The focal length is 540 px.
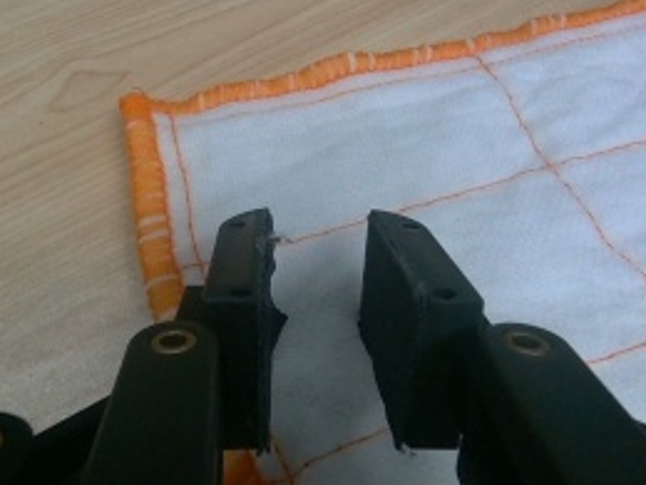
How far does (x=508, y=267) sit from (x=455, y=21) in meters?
0.075

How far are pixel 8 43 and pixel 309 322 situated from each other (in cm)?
11.0

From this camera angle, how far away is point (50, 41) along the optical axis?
13.8 cm

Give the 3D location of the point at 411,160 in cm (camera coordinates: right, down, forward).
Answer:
(2.1, -2.0, 13.2)

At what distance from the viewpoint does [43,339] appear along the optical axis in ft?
0.339

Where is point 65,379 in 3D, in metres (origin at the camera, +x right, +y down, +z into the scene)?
(-0.050, 0.027, 0.101)

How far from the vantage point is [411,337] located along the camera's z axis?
0.075 meters

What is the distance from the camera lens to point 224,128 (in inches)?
5.14

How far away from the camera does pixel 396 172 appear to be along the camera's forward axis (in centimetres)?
12.9

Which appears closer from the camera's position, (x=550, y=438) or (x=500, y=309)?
(x=550, y=438)

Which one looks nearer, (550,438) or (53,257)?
(550,438)

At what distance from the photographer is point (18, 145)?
12.3 centimetres

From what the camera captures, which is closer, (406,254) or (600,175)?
(406,254)

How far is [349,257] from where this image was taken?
119 millimetres

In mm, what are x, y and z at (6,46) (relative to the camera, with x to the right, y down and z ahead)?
(-85, -53, 136)

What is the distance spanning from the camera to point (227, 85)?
0.448 feet

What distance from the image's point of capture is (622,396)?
111 millimetres

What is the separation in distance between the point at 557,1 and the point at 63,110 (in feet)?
0.461

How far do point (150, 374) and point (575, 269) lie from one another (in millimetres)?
97

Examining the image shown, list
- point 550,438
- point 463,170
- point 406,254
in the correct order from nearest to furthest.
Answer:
point 550,438
point 406,254
point 463,170

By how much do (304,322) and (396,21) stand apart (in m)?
0.091

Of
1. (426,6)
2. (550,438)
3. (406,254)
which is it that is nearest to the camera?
(550,438)

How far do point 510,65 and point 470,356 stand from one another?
0.103 metres
